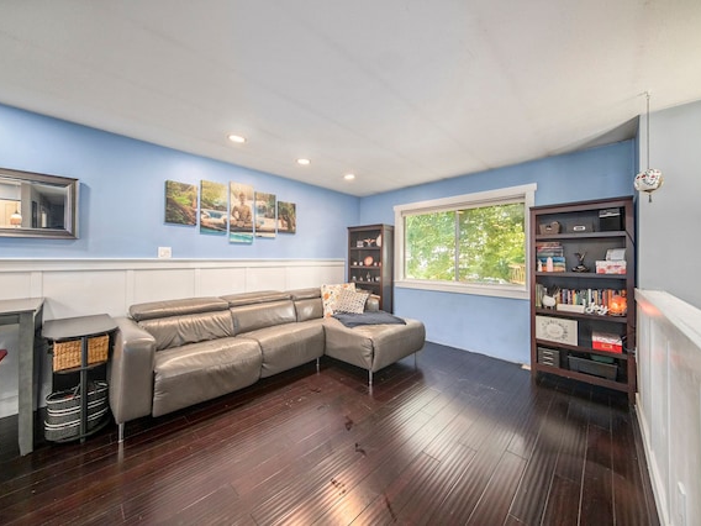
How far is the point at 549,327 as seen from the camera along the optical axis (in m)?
2.95

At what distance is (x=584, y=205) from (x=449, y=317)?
81.2 inches

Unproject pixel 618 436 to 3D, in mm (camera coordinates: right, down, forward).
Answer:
(1943, 1261, 2045)

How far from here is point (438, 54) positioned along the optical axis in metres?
1.62

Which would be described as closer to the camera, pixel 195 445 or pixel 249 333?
pixel 195 445

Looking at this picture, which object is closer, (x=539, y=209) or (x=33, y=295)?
(x=33, y=295)

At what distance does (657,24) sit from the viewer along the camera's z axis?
1453 mm

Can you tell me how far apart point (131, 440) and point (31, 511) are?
22.3 inches

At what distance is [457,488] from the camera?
1.55m

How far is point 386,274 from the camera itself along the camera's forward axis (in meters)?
4.54

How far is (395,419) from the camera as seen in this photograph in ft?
7.20

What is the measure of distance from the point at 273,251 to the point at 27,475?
2878 millimetres

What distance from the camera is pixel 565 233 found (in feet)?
9.31

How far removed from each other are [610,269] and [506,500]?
2.34 meters

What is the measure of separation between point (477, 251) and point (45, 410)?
15.8 feet

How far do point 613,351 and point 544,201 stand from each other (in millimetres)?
1677

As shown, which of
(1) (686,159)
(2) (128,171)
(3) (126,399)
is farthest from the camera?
(2) (128,171)

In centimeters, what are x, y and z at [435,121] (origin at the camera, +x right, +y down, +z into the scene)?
(73, -125, 241)

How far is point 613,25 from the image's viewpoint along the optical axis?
1.45m

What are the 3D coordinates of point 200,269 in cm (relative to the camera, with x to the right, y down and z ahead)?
(-181, 8, 314)

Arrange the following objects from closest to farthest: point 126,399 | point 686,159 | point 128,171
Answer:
point 126,399
point 686,159
point 128,171

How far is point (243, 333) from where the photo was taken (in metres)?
2.95
